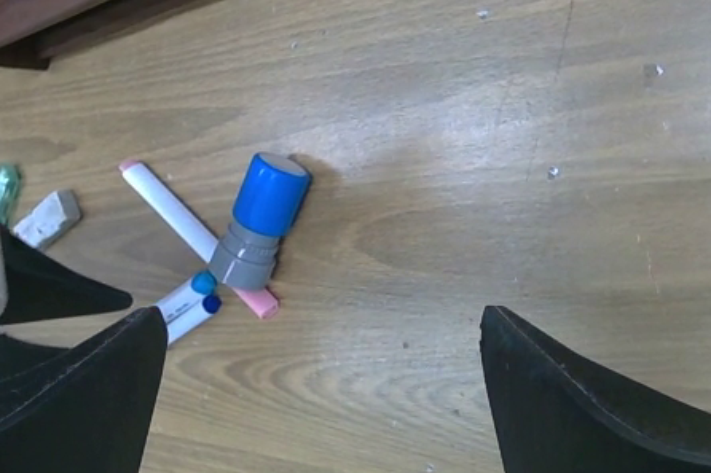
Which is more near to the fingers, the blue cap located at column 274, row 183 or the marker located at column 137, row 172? The closer one is the blue cap.
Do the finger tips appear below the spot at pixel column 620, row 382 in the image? No.
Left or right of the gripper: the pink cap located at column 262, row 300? Looks like left.
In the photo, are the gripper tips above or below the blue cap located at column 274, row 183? In the photo, the gripper tips are below the blue cap located at column 274, row 183.
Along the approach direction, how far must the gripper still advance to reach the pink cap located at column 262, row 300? 9.4 cm more.
